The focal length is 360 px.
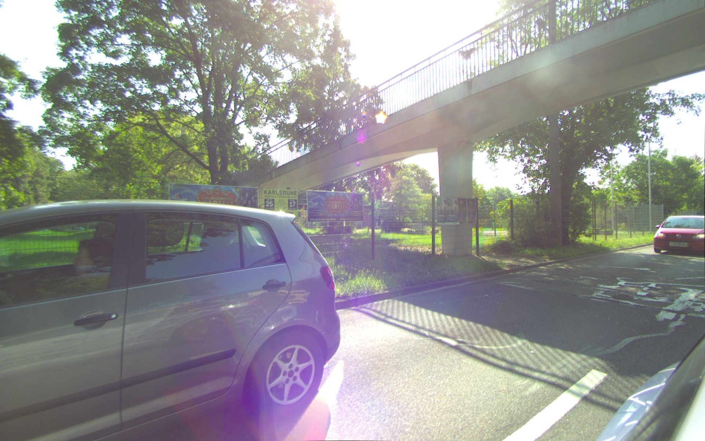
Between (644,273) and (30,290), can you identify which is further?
(644,273)

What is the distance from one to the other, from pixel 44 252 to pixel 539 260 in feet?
39.5

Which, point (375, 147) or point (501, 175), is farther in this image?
point (501, 175)

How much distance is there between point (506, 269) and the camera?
9.38m

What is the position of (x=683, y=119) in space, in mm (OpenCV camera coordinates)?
(12561, -3489, 13650)

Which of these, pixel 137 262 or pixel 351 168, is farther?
pixel 351 168

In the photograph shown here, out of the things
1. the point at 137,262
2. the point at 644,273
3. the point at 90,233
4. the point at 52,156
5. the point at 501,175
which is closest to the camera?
the point at 90,233

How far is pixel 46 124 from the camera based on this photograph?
47.0ft

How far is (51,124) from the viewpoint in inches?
564

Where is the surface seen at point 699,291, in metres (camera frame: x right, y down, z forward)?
(6.66, 1.37, 6.90)

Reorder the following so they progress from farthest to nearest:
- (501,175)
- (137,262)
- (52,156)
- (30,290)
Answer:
(501,175), (52,156), (30,290), (137,262)

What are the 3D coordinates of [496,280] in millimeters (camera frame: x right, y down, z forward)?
(3372, 1394, 8277)

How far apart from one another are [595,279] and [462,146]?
588 centimetres

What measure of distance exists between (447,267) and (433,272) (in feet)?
2.94

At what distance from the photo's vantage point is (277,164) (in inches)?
760

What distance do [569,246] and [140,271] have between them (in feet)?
48.8

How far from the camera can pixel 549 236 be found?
1422 centimetres

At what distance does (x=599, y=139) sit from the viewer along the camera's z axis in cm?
1486

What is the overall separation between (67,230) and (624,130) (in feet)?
60.7

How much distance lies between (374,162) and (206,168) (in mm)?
7532

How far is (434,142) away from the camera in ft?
43.6

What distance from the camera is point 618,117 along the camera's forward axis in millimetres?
14304

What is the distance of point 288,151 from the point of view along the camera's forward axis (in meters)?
18.5
